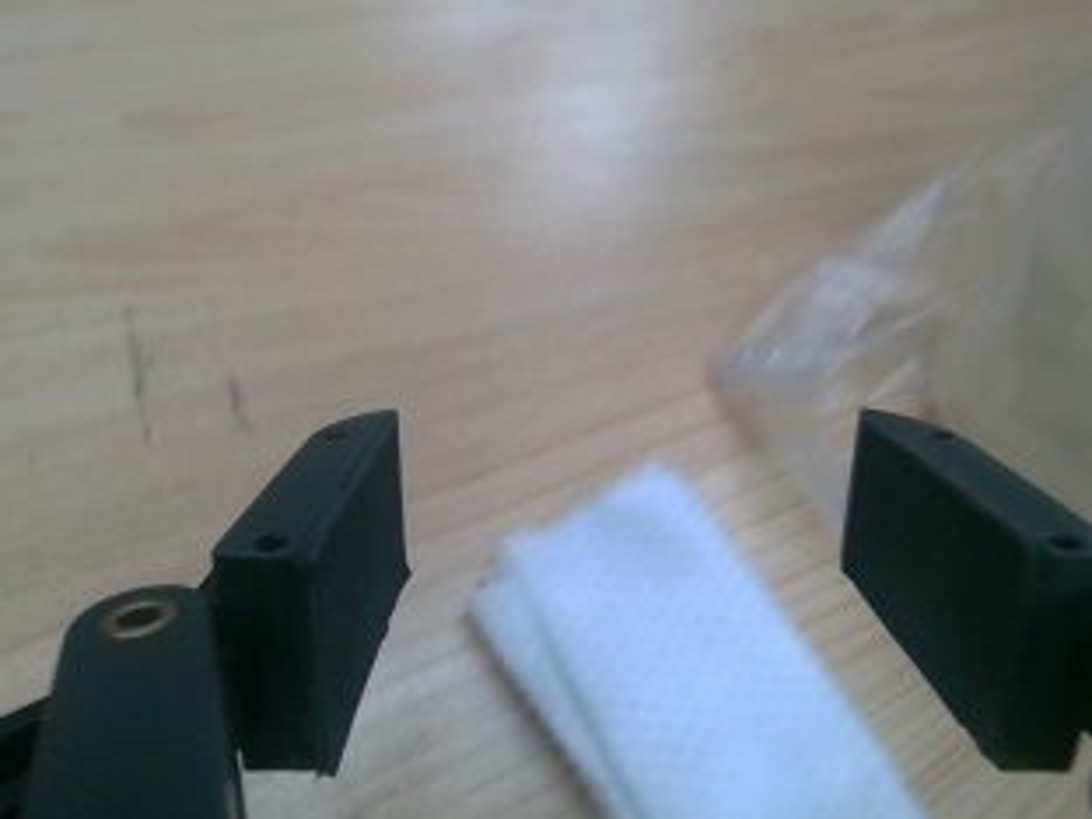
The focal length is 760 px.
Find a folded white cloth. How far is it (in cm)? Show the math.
Position in the image: (691, 666)
Edges: (587, 783), (797, 633)
Span in pixels = sqrt((797 - 587)^2 + (783 - 633)^2) = 258 px
Actual span: about 5.5 cm
Depth = focal length * actual span / span in pixels = 760 * 5.5 / 258 = 16.2 cm
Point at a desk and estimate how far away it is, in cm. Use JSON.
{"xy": [330, 211], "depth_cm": 23.1}
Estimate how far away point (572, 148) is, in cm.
26.6
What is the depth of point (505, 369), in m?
0.207
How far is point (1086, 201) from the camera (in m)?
0.142
